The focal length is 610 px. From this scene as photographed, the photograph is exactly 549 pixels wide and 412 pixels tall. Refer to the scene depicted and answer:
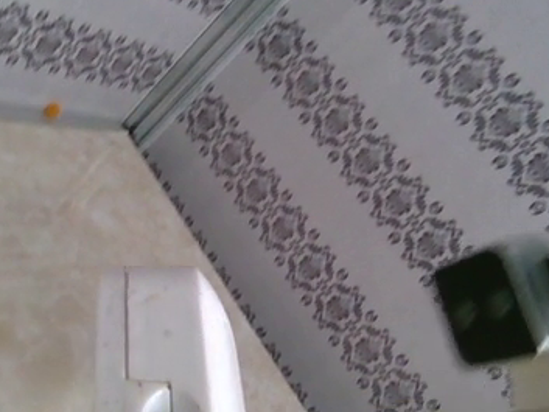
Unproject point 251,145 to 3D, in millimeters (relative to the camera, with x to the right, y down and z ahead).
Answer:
(-31, -76, 793)

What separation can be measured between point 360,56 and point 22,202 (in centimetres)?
41.1

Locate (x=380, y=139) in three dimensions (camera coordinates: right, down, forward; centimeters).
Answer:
(11.7, -7.4, 72.2)

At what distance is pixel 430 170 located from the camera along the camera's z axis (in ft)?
2.29

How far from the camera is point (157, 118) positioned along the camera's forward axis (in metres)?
0.83

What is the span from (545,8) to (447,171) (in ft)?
0.58

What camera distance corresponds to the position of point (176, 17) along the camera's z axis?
2.385 feet

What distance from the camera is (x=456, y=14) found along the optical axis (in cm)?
68.6

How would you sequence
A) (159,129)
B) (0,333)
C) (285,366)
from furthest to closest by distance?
(159,129) → (285,366) → (0,333)

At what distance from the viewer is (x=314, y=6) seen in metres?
0.75

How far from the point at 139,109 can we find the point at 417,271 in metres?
0.42

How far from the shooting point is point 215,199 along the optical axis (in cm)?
81.5

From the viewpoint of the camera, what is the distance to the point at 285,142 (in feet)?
2.53

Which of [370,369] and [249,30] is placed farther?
[249,30]

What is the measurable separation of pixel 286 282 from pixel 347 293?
0.08m

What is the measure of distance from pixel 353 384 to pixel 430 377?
0.09 m

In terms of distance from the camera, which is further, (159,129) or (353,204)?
(159,129)

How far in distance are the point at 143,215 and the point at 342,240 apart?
236 millimetres

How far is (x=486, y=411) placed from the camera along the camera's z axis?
67.3 centimetres

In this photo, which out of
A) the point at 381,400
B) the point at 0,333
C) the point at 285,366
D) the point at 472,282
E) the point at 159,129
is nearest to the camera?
the point at 472,282

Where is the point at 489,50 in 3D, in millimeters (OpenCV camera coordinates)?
(216, -157, 673)

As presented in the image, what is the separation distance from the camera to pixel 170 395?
0.06 meters
